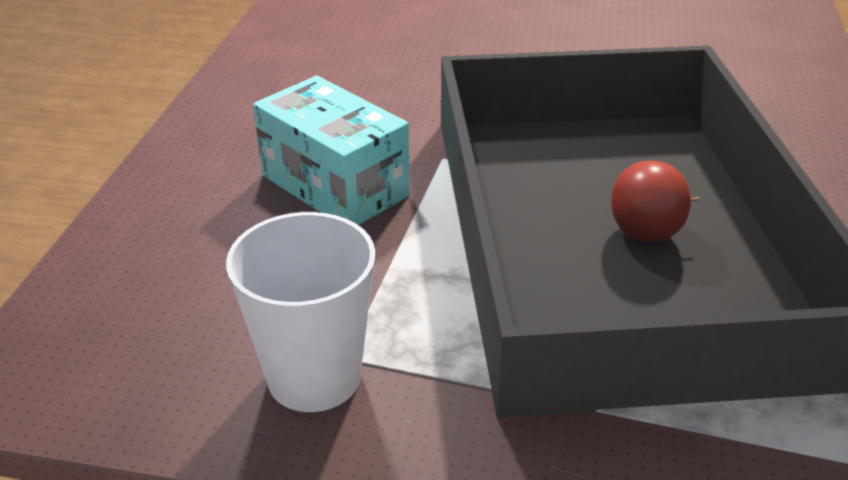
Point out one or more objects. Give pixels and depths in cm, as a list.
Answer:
- box [333,149]: 72.5 cm

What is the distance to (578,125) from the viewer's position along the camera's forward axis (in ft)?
2.93

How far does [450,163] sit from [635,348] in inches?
11.99

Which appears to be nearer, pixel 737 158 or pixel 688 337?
pixel 688 337

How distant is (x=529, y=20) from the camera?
1093 millimetres

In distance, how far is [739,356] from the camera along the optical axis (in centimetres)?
58.4

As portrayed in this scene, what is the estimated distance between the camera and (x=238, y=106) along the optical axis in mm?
930

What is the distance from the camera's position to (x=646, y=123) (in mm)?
896

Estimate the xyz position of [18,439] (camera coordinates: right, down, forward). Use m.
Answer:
(-0.264, 0.130, 0.588)

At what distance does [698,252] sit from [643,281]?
0.06 m

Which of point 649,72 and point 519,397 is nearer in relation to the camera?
point 519,397

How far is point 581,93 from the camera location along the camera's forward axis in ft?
2.89

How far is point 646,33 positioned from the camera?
1064mm

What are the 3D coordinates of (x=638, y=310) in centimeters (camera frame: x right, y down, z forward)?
(16.1, 5.3, 68.0)

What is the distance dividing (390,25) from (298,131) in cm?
37.8

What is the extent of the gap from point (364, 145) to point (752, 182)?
1.092ft

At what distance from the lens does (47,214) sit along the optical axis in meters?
2.11

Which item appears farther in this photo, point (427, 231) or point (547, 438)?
point (427, 231)
